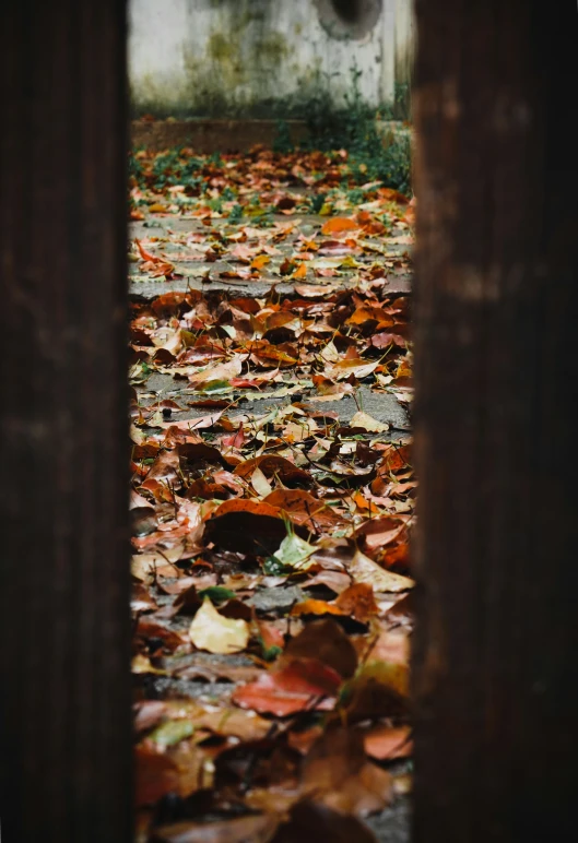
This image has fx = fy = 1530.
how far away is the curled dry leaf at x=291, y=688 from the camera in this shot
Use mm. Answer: 1124 millimeters
